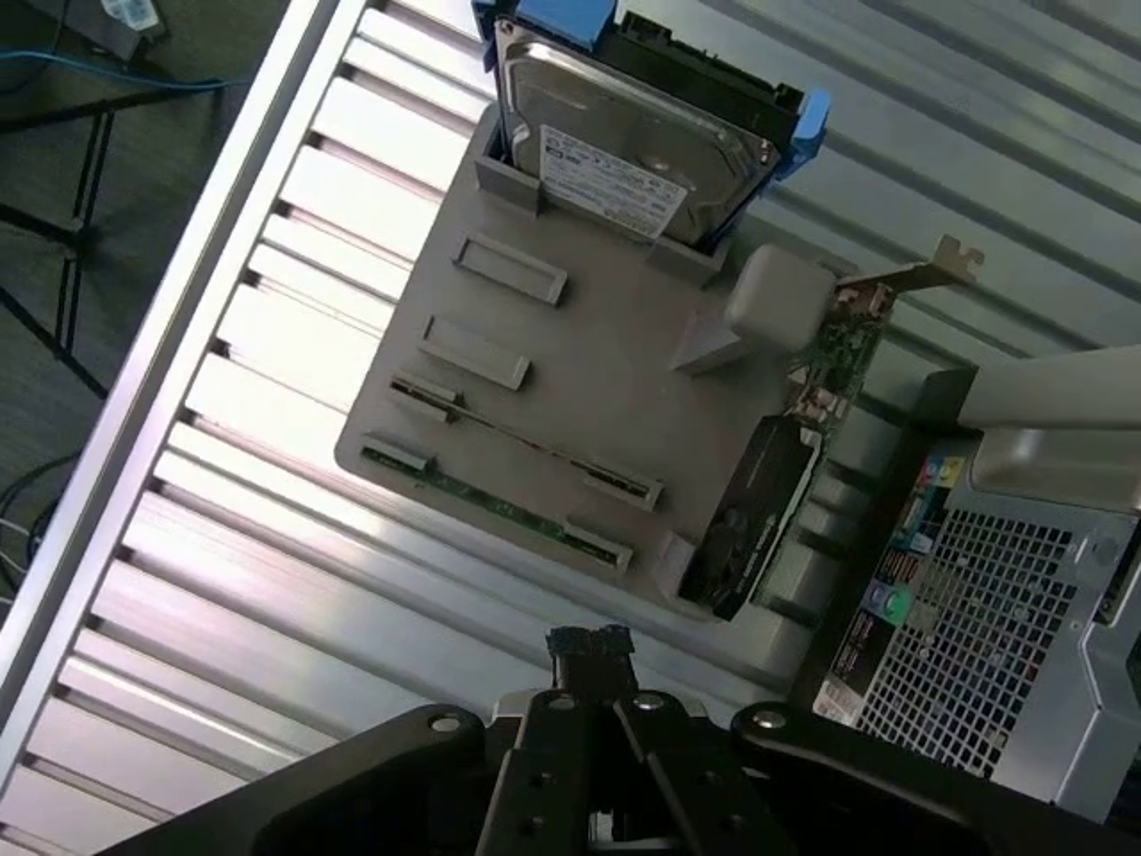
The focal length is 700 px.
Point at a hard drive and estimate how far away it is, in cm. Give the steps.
Location: (648, 134)
Opposite edges: (497, 64), (766, 183)
Size in the image = √((766 − 497)² + (183 − 64)²) = 294 px
Real size ≈ 10.2 cm
Distance = focal length × real size ÷ size in the image = 700 × 10.2 ÷ 294 = 24.3 cm
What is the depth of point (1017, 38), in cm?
38.3
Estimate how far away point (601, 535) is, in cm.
36.2
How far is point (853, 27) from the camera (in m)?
0.378
